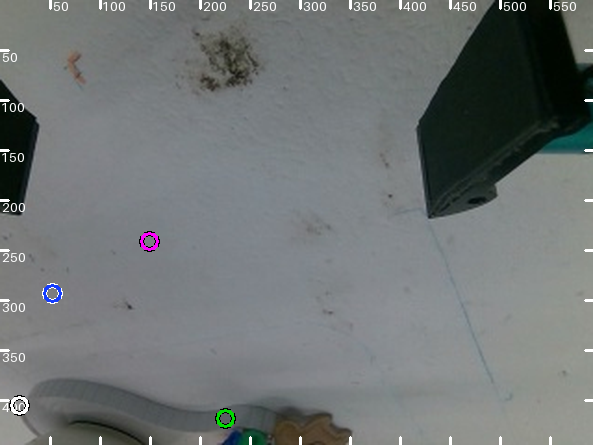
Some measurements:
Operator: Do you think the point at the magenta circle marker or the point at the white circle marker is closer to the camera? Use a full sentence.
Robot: Weighing the point at the magenta circle marker against the point at the white circle marker for camera distance, the nearer is the point at the magenta circle marker.
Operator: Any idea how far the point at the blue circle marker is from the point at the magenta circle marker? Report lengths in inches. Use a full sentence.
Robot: The distance separating the point at the blue circle marker and the point at the magenta circle marker is roughly 3.6 inches.
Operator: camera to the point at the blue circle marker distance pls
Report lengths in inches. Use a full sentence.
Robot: The depth at the point at the blue circle marker is 9.1 inches.
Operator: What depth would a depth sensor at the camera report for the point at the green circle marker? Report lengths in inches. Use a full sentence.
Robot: Measured from the camera, the point at the green circle marker is 11.3 inches away.
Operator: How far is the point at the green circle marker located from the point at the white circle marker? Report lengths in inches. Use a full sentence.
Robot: Going straight from the point at the green circle marker to the point at the white circle marker covers 8.8 inches.
